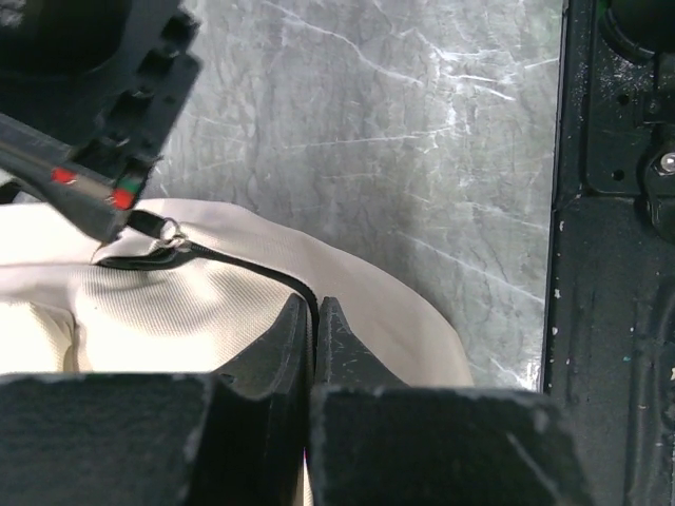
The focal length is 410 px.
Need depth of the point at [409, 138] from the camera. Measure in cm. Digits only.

25.8

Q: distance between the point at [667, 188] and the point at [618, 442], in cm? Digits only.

13.6

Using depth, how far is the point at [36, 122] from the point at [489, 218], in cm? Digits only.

21.8

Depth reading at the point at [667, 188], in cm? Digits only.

21.1

